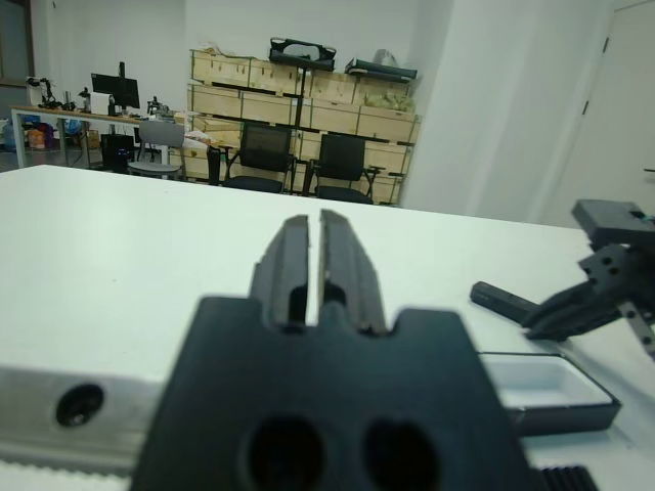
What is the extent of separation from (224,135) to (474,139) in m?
2.303

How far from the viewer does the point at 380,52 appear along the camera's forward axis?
2884 mm

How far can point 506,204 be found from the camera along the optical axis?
2687mm

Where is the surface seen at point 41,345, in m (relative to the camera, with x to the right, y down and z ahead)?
(-0.168, 0.062, 0.187)

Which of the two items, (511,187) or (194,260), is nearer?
(194,260)

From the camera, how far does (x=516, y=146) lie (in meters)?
2.525

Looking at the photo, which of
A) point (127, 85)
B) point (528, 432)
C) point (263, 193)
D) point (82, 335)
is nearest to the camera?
point (528, 432)

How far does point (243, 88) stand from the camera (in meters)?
2.964

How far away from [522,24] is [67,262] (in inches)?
126.83

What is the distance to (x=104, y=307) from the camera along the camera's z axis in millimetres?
231

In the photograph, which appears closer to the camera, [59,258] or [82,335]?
[82,335]

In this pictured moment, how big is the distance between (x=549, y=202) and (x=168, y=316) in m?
3.217

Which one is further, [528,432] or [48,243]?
[48,243]

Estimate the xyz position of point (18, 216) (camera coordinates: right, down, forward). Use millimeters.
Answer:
(-364, -38, 371)

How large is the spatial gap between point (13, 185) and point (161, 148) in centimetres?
227.6

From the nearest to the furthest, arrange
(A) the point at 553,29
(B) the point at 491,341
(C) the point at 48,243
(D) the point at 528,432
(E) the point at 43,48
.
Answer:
(D) the point at 528,432 → (B) the point at 491,341 → (C) the point at 48,243 → (A) the point at 553,29 → (E) the point at 43,48

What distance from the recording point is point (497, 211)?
2724 millimetres

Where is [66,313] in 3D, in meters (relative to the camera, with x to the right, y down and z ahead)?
(-0.177, 0.048, 0.218)

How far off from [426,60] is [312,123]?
1127mm

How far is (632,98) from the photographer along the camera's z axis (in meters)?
1.879

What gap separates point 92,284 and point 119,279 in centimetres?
2.0

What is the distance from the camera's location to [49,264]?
0.278 meters

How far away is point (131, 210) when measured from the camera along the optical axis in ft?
1.478
